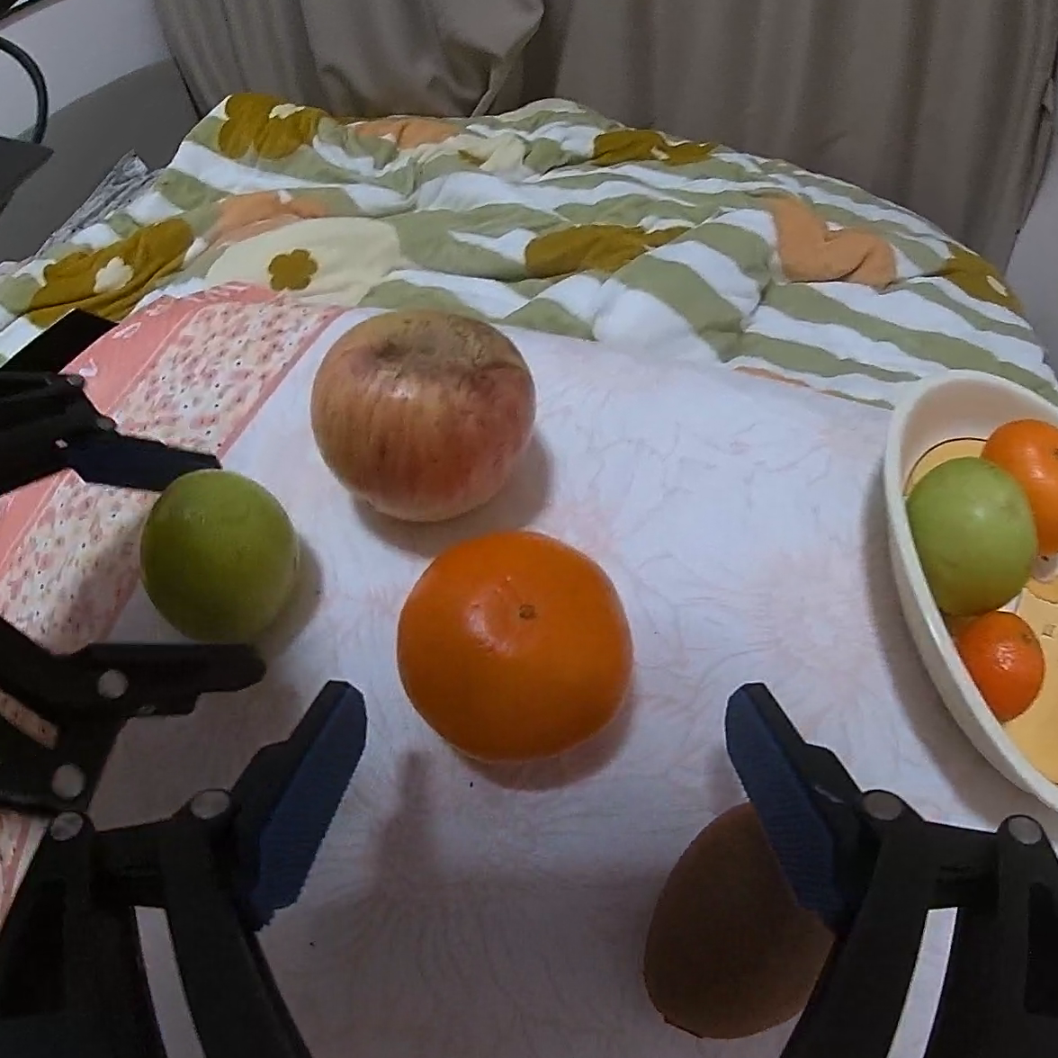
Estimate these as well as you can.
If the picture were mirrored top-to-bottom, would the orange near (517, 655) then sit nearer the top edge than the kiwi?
No
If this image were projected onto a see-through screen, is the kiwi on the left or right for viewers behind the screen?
Left
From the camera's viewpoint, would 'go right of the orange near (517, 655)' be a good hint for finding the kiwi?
Yes
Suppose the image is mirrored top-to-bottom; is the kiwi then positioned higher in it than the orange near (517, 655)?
Yes
